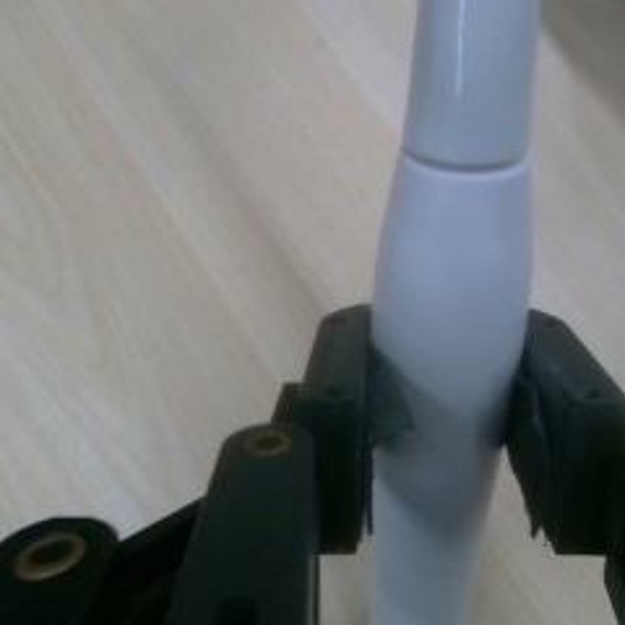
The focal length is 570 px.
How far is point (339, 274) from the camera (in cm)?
19.5
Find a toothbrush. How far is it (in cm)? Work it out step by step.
Pixel: (451, 279)
Endpoints: (374, 306), (525, 317)
Apparent size = √((525 − 374)² + (317 − 306)²) = 151 px
Real size ≈ 2.2 cm
Distance = focal length × real size / apparent size = 570 × 2.2 / 151 = 8.3 cm
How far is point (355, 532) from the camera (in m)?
0.074
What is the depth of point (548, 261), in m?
0.193
